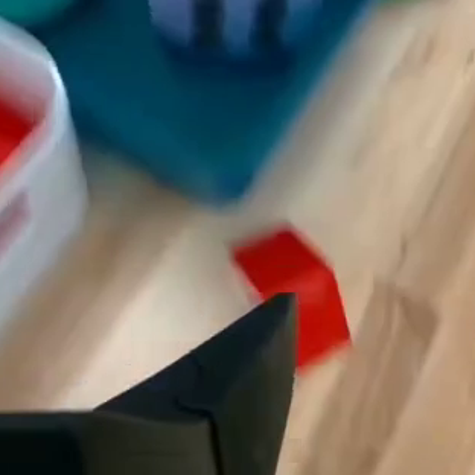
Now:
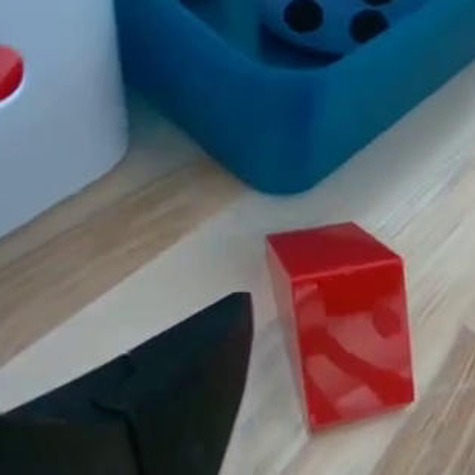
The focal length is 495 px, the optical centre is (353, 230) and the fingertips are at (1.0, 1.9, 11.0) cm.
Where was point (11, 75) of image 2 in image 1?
[18, 202]
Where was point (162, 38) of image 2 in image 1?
[117, 133]
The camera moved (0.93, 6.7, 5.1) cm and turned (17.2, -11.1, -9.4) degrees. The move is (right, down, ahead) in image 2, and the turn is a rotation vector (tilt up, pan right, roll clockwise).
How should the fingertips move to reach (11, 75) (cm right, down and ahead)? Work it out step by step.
In image 1: (18, 202)
Lens distortion: small
Without the rotation = (18, 202) rotated by (-17.2, 11.1, 9.4) degrees = (136, 305)
Parallax in y = 305 - 75 = 230 px
Pixels from centre = 305 - 230 = 75 px
Depth = (focal length × move down - pixels from centre × move ahead) / parallax = (495 × 6.7 - 75 × 5.1) / 230 = (3316.5 - 382.5) / 230 = 2934 / 230 = 12.8 cm
Right of the camera ≈ -9.0 cm
Down from the camera ≈ -4.1 cm
Offset = (right, down, depth) - fingertips = (-9.0, -4.1, 12.8) - (1.0, 1.9, 11.0) = (-10.0, -6.0, 1.8) cm
Is that point where the fingertips would close? no
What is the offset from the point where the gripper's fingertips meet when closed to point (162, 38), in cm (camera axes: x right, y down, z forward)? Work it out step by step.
In image 1: (117, 133)
Lens distortion: small
Without the rotation = (117, 133) rotated by (-17.2, 11.1, 9.4) degrees = (235, 258)
Parallax in y = 258 - 38 = 220 px
Pixels from centre = 258 - 230 = 28 px
Depth = (focal length × move down - pixels from centre × move ahead) / parallax = (495 × 6.7 - 28 × 5.1) / 220 = (3316.5 - 142.8) / 220 = 3173.7 / 220 = 14.4 cm
Right of the camera = (x - centre x) × depth / focal length = (162 - 353) × 14.4 / 495 = -5.6 cm
Down from the camera = (y - centre y) × depth / focal length = (38 - 230) × 14.4 / 495 = -5.6 cm
Offset = (right, down, depth) - fingertips = (-5.6, -5.6, 14.4) - (1.0, 1.9, 11.0) = (-6.6, -7.5, 3.4) cm
Is that point where the fingertips would close? no
